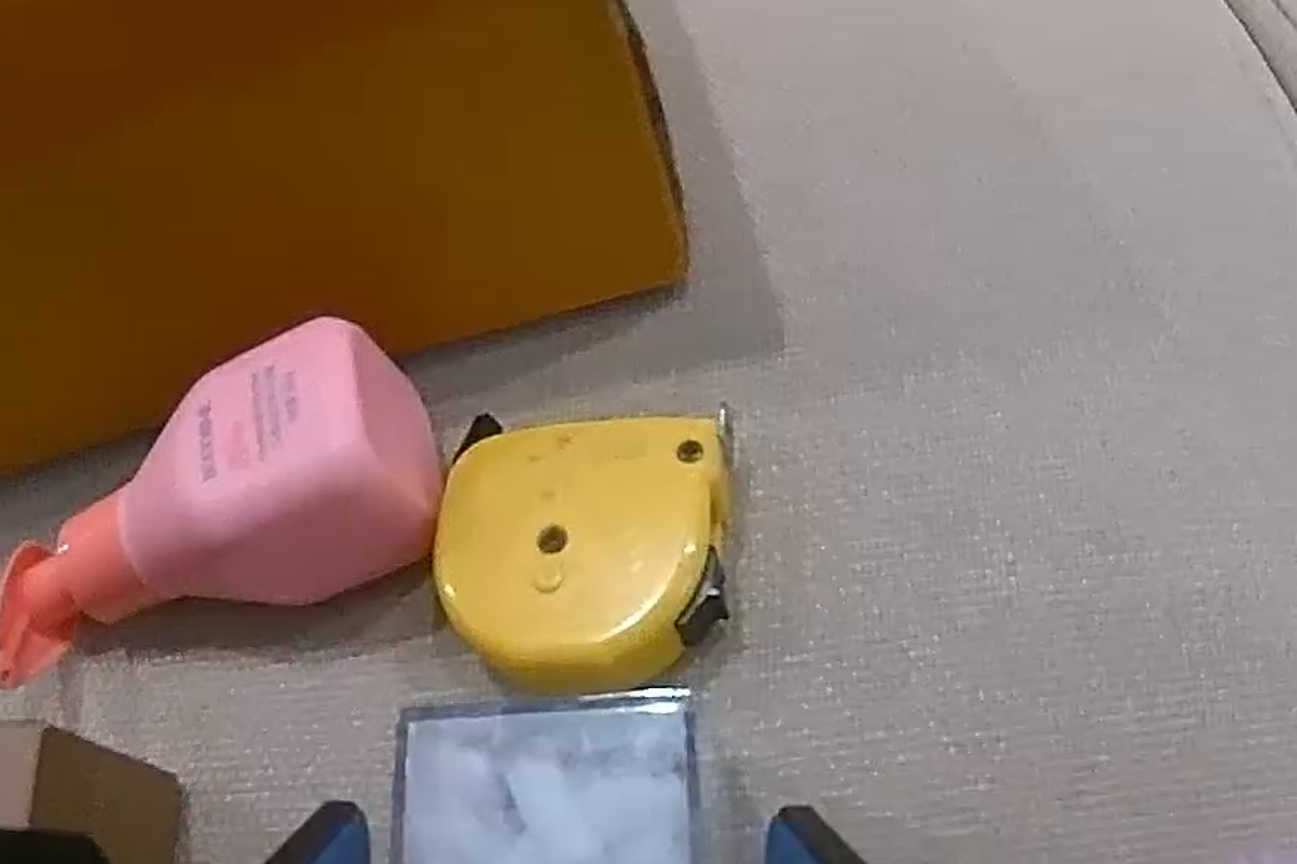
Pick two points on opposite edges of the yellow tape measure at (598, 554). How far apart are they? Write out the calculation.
Physical size ≈ 4.8 cm
Opposite edges: (430, 560), (724, 550)
Size in the image = √((724 - 430)² + (560 - 550)²) = 294 px
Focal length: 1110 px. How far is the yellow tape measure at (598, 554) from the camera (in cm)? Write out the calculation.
Depth = focal length × physical size / size in the image = 1110 × 4.8 / 294 = 18.1 cm
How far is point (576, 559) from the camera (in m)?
0.173
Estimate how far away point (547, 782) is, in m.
0.130
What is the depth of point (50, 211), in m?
0.195
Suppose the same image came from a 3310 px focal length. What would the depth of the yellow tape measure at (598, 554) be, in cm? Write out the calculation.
Depth = focal length × physical size / size in the image = 3310 × 4.8 / 294 = 54.0 cm
